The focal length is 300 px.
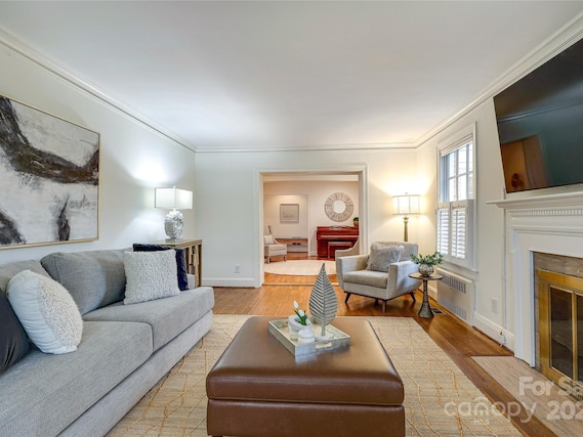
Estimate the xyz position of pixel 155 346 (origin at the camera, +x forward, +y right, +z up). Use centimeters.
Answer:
(207, -93, -87)

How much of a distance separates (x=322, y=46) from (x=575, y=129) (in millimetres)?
1690

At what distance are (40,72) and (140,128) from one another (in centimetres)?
129

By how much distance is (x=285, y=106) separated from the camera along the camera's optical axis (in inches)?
131

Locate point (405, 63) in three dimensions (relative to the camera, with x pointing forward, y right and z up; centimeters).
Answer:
(240, 92, 124)

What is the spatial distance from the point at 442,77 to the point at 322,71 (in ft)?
3.52

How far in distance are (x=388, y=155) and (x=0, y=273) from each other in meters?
4.73

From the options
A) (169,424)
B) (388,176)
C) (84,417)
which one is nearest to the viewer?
(84,417)

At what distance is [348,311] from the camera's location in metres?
3.76

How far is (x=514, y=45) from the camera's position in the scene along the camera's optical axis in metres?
2.14

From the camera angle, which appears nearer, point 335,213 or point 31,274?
point 31,274

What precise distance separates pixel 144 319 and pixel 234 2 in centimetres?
209

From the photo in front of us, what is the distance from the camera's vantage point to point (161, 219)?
13.3 ft

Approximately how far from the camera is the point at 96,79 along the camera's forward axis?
269cm

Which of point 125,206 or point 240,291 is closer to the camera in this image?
point 125,206

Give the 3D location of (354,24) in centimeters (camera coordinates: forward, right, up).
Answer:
(192, 40, 124)

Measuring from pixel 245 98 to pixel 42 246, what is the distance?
217cm

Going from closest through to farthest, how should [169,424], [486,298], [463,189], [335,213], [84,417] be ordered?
[84,417]
[169,424]
[486,298]
[463,189]
[335,213]

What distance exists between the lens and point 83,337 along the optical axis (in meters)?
1.74

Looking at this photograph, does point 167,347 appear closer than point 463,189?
Yes

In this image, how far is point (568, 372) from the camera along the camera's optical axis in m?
1.96

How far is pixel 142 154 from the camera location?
368 cm

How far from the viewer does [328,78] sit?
2.66 meters
